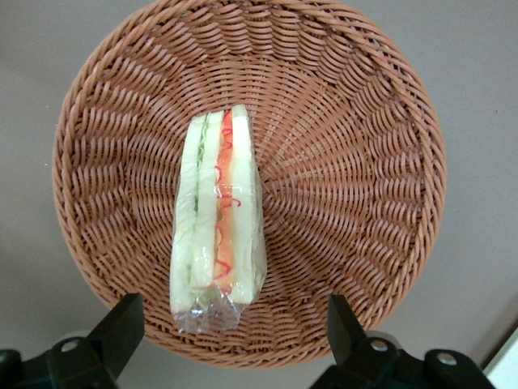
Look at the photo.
wrist-cam vertical offset from the gripper's centerline to the reddish-brown wicker basket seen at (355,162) (centimetres; count down as positive)	-6.5
the reddish-brown wicker basket left-right relation to gripper	right
the reddish-brown wicker basket forward separation from the gripper tips along the tool axis (centimetres)	11.2
